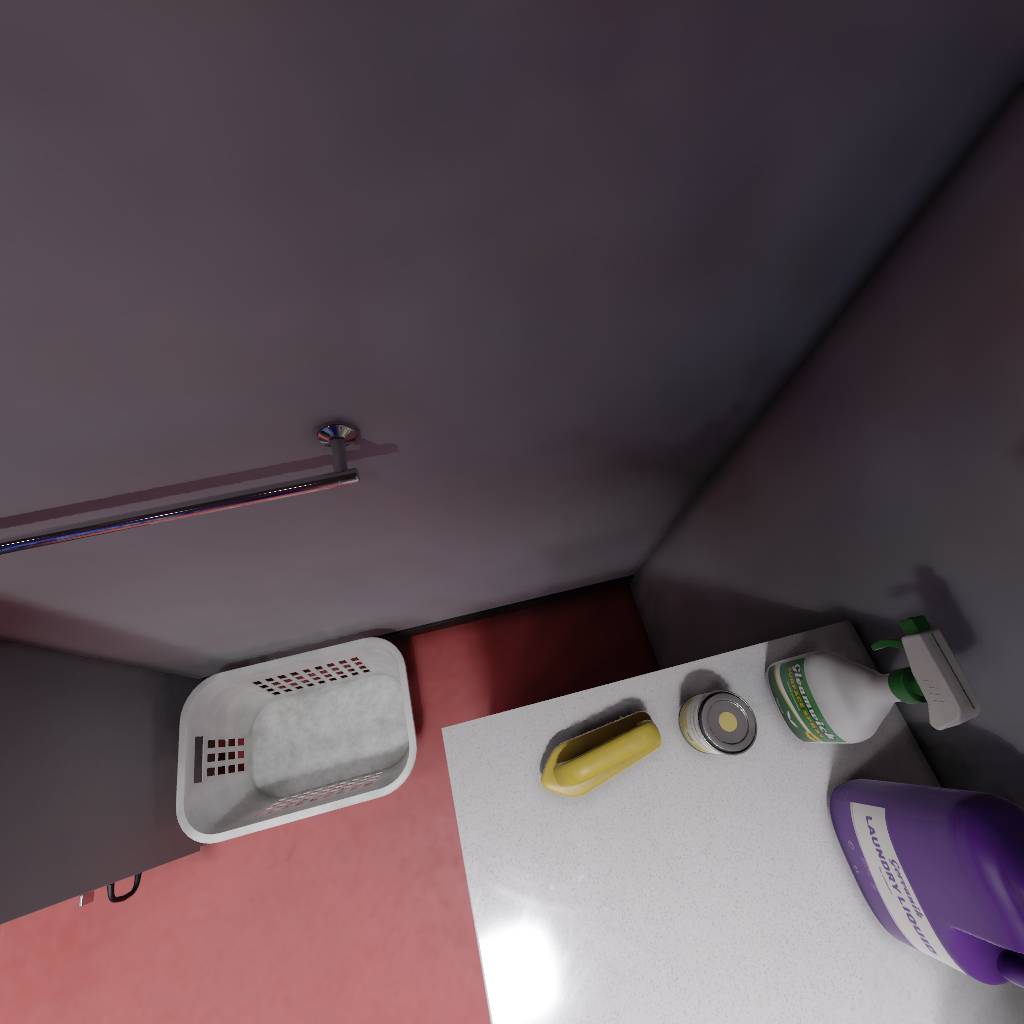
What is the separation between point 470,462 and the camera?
0.73 m

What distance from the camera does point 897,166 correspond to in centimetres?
44.7

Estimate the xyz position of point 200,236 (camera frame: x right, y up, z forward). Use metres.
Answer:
(-0.232, 0.205, 0.355)

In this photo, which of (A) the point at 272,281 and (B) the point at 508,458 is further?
(B) the point at 508,458

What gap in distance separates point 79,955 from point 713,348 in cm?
202.5

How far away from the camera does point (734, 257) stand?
1.630ft

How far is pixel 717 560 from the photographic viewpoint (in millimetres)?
1058

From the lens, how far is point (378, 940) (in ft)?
4.11

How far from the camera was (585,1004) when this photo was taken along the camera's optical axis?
0.53m

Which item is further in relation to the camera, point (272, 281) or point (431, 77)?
point (272, 281)

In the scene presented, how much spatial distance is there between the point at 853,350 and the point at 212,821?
1.63m

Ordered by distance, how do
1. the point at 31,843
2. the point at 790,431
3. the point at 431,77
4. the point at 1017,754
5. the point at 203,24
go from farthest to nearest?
1. the point at 31,843
2. the point at 790,431
3. the point at 1017,754
4. the point at 431,77
5. the point at 203,24

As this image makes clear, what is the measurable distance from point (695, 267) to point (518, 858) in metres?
0.71

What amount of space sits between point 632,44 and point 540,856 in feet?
2.56

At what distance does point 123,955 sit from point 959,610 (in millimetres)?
1957

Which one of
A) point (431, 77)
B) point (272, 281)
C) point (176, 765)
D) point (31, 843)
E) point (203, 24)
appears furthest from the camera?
point (176, 765)

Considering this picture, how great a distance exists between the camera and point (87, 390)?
45.0 centimetres

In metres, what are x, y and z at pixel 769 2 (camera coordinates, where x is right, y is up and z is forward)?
(0.169, 0.334, 0.313)

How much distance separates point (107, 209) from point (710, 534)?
1.06m

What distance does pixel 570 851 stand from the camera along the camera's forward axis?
0.59 m

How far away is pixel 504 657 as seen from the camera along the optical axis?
1.56 meters

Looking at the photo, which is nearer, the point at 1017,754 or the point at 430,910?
the point at 1017,754

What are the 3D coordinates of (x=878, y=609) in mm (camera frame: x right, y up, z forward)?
(509, -135, 663)
